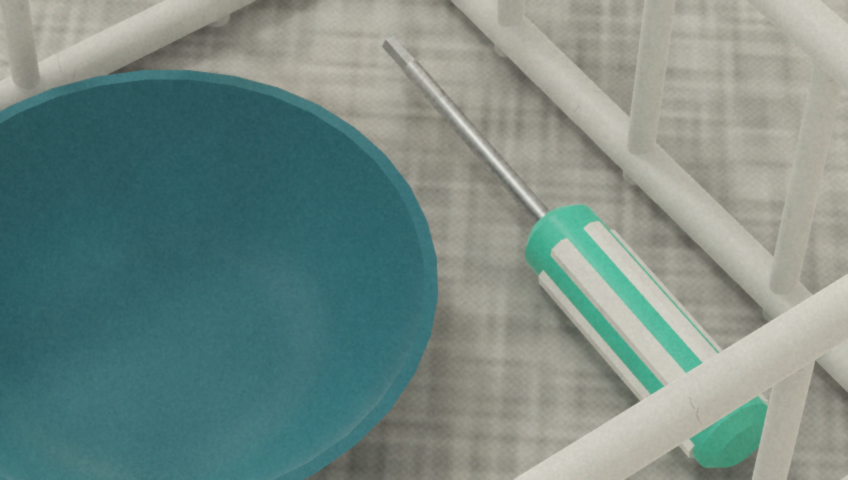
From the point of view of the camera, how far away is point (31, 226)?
57.6 centimetres

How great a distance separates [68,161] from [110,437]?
0.07 metres

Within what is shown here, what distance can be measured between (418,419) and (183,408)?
0.171 feet

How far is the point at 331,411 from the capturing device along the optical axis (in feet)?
1.79

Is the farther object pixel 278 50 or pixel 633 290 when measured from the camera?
pixel 278 50

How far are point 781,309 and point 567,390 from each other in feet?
0.17

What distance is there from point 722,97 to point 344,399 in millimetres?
136

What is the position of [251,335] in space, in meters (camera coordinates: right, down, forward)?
(-0.039, 0.022, 0.565)

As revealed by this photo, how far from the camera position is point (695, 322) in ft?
1.83

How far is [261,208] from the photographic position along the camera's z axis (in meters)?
0.58

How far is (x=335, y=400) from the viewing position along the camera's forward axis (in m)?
0.55

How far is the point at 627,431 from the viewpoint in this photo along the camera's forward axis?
1.448 feet

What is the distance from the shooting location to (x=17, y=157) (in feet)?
1.89

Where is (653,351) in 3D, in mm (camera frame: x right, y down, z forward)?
(50, 24, 546)

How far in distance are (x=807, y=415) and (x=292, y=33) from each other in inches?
6.50

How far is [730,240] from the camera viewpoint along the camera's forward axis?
1.889 ft

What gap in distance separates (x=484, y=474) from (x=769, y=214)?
0.333ft

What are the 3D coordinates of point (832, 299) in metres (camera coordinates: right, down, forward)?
(0.075, 0.011, 0.461)

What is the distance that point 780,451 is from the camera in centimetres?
48.6

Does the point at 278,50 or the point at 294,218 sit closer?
the point at 294,218
